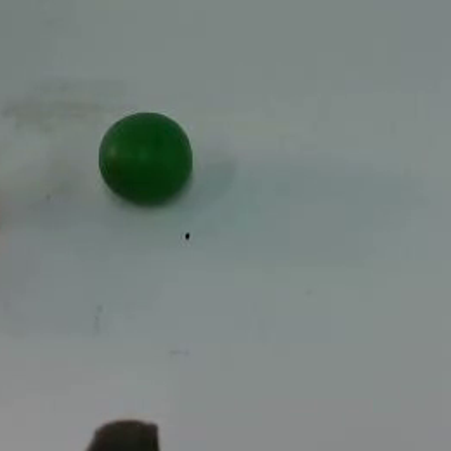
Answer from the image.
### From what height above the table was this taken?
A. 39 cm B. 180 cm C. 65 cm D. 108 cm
A

